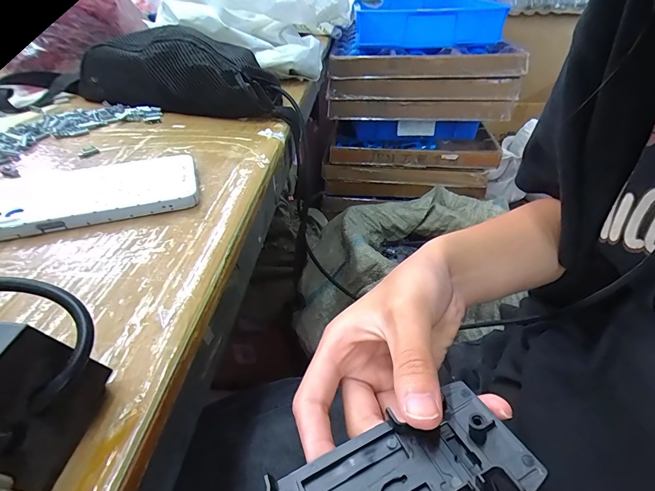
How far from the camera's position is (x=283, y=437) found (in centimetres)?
35.0

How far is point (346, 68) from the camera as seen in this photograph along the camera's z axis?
0.85m

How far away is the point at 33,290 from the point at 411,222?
625 mm

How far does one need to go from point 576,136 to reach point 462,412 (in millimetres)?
202

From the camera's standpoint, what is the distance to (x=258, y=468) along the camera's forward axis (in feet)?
1.08

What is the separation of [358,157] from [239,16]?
48.8 centimetres

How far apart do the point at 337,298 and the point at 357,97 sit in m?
0.56

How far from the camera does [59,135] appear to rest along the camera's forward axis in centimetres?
38.6

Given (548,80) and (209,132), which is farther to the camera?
(548,80)

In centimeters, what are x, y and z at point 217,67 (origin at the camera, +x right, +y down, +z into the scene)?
(-12.3, -20.0, 39.7)

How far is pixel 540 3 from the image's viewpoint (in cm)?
139.5

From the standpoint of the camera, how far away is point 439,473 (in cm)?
13.0

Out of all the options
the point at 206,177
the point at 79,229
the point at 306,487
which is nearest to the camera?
the point at 306,487

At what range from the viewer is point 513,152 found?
4.959 ft

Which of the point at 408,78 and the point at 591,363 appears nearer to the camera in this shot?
the point at 591,363

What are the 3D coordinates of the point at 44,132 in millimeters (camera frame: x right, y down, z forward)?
(-310, -124, 386)

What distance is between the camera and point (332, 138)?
1017 millimetres

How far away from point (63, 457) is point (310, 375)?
0.10 m

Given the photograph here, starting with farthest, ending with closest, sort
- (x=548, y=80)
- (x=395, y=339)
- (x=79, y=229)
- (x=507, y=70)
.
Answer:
(x=548, y=80), (x=507, y=70), (x=79, y=229), (x=395, y=339)

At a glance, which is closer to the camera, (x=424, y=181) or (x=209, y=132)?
(x=209, y=132)

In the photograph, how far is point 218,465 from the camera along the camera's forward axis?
13.19 inches

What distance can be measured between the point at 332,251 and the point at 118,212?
41.5 centimetres

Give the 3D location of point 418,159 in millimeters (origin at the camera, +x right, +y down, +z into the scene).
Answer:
(248, -236, 964)
